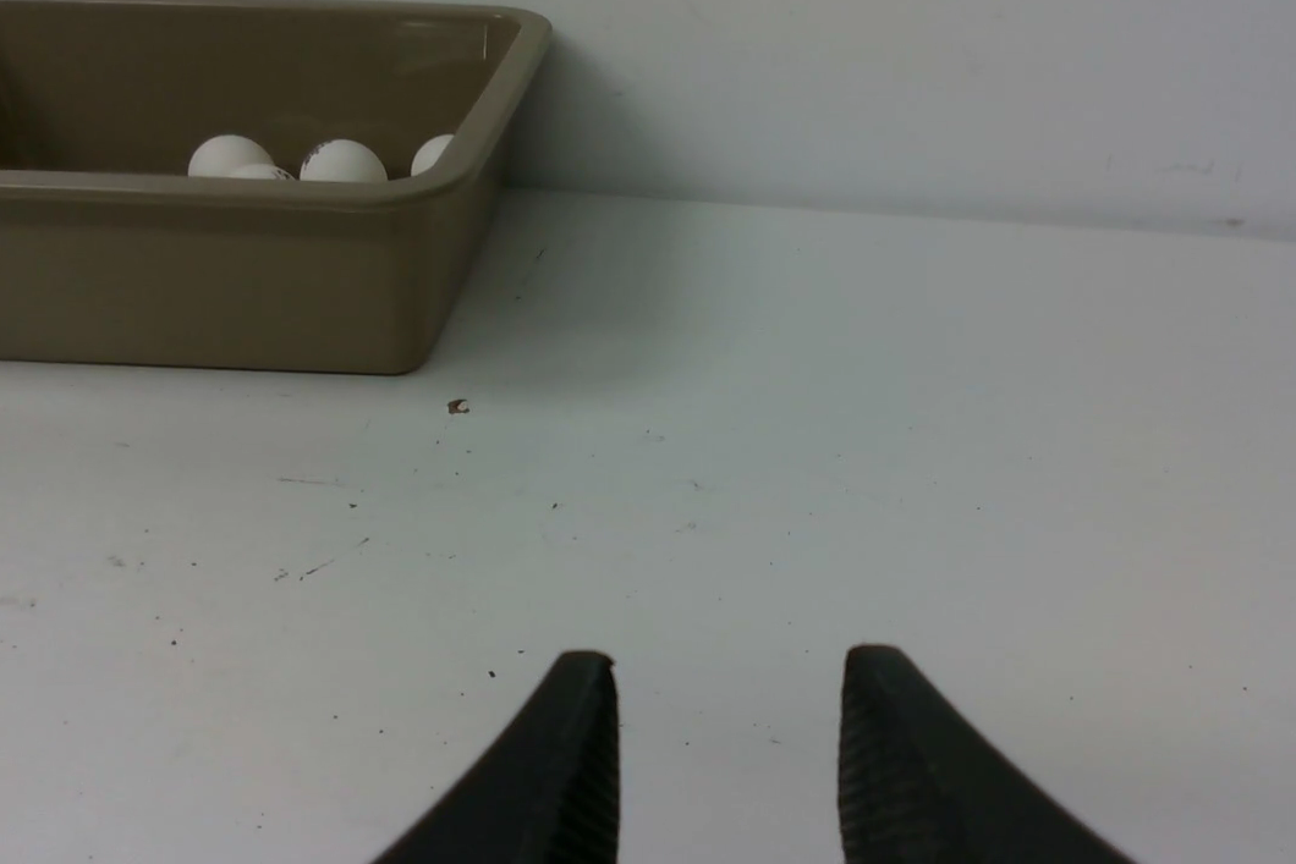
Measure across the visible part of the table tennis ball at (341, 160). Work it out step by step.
Actual size ≈ 3.3 cm
Endpoints: (305, 160), (379, 160)
Apparent size = 379 - 305 = 74 px
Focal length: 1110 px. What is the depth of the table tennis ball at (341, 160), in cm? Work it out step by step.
Distance from the camera = focal length * actual size / apparent size = 1110 * 3.3 / 74 = 49.5 cm
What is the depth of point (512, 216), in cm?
56.9
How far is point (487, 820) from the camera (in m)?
0.082
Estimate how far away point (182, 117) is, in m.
0.562
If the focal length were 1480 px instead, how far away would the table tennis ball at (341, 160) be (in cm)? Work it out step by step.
Distance from the camera = focal length * actual size / apparent size = 1480 * 3.3 / 74 = 66.0 cm
